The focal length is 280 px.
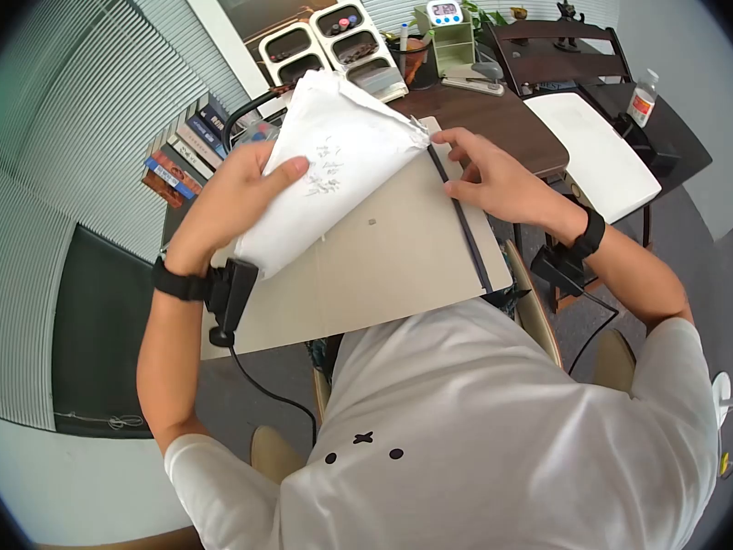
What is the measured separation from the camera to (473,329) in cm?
30.8

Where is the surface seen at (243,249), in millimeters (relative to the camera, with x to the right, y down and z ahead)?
(-122, -25, 260)

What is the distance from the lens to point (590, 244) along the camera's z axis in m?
0.227

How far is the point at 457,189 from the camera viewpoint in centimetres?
29.3

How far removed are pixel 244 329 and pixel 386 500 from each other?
319 millimetres

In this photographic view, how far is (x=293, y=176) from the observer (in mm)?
243

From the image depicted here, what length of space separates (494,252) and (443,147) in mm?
187

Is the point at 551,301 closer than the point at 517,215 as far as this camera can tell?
No

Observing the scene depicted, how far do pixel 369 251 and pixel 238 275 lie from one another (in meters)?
0.183

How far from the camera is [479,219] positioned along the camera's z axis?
337mm

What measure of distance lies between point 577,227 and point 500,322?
15.6 cm

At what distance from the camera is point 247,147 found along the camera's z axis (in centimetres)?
21.7

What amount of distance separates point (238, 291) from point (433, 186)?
0.972ft

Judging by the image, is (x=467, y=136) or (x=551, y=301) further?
(x=551, y=301)

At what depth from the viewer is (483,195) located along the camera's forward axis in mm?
265

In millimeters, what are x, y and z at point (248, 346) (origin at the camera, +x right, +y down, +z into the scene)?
(-174, 105, 380)

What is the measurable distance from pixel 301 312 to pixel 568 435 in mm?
338

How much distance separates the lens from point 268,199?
23.4cm

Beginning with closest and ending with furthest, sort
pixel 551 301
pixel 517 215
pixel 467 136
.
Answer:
pixel 517 215
pixel 467 136
pixel 551 301

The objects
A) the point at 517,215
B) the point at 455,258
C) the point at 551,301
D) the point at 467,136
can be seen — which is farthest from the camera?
the point at 551,301

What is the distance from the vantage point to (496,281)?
1.003 ft

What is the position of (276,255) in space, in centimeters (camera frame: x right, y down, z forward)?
(-9.7, -2.2, 29.4)

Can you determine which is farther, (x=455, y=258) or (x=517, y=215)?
(x=455, y=258)
